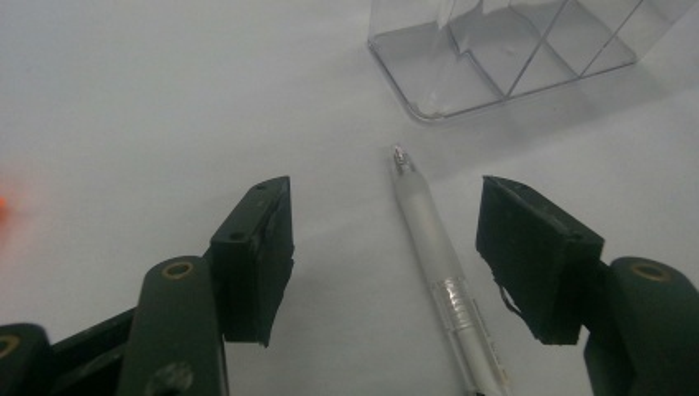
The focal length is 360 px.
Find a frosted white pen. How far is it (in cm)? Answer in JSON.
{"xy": [437, 264], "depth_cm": 11.5}
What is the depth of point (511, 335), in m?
0.110
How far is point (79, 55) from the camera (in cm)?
16.0
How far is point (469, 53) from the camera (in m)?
0.125
